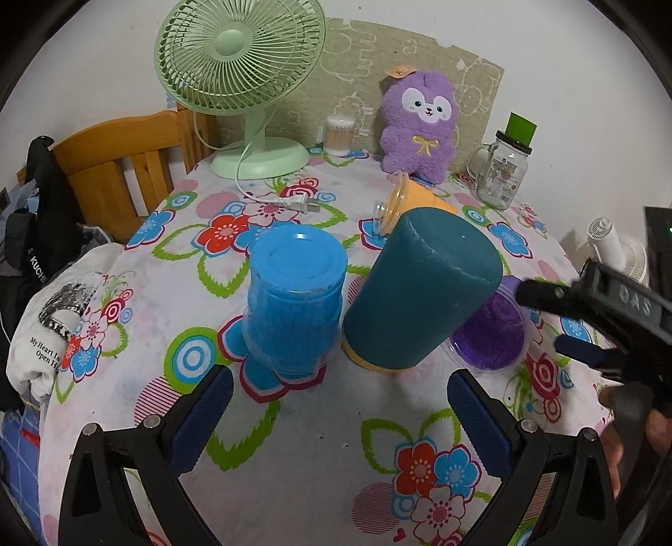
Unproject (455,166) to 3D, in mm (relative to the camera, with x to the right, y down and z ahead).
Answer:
(260, -279, 482)

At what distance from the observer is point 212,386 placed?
0.089m

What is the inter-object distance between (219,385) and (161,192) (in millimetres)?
621

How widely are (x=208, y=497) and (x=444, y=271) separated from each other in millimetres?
187

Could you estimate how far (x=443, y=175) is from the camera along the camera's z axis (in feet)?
1.335

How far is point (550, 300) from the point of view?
0.112 m

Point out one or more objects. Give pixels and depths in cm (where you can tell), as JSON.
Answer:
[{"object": "green fan", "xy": [240, 76]}, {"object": "cotton-swab jar", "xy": [338, 135], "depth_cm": 40.7}, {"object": "blue cup", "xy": [294, 303], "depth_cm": 12.8}, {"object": "glass mug jar", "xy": [502, 168]}, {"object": "wooden chair", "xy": [122, 168]}, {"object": "purple plush toy", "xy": [420, 122], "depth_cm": 34.0}]

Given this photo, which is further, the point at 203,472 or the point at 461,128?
the point at 461,128

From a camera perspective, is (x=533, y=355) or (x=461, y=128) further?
(x=461, y=128)

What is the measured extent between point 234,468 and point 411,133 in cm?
47.5

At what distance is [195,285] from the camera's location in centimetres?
21.3

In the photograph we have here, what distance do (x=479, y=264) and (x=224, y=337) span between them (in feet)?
0.589

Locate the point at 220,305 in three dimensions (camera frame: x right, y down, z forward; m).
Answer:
(-0.100, 0.011, 0.203)

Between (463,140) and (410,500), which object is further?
(463,140)

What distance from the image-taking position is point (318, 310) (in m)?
0.138

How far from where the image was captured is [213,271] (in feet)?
0.743

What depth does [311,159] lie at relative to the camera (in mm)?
420

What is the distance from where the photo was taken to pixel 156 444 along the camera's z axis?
5.2cm
